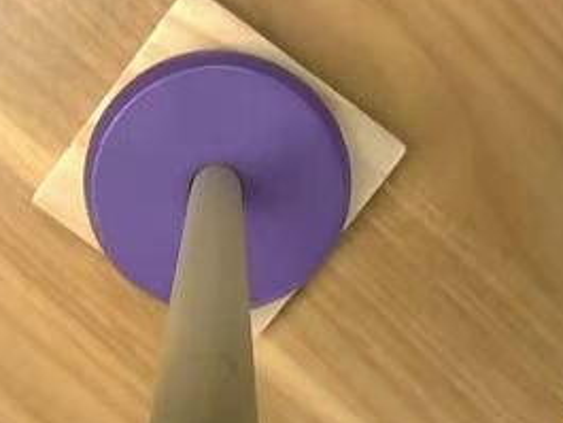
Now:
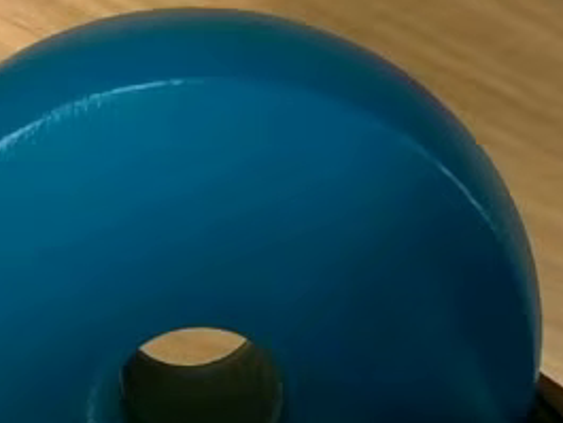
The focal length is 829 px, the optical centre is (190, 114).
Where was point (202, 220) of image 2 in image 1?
out of view
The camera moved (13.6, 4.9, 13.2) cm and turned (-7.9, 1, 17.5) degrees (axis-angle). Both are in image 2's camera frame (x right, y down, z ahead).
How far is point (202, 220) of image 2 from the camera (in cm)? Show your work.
Same point in image 1: out of view, so can't triangulate
Estimated depth: about 7.2 cm
